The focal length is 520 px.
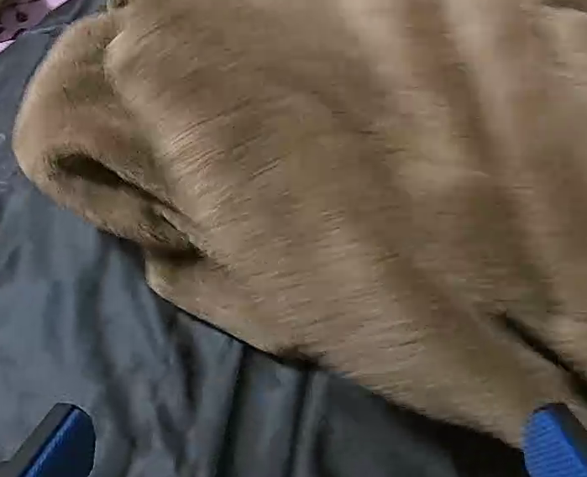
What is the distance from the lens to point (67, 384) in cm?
19.4

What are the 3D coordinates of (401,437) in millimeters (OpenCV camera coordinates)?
(40, 74, 179)

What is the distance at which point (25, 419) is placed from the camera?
7.31 inches

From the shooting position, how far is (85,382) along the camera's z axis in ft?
0.639

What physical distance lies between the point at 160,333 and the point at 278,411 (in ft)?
0.192

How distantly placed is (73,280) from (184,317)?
0.056m

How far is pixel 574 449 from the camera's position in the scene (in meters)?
0.077

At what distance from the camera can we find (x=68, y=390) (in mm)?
192

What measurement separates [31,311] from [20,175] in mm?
78

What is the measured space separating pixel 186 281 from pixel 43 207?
92mm

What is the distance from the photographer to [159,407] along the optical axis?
0.190m

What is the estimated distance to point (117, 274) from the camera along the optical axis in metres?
0.217

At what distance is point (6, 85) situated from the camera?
272 millimetres

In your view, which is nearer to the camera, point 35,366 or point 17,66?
point 35,366

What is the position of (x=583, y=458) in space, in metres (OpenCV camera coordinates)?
(0.050, 0.038, 0.074)

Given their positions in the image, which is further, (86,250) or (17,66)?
(17,66)
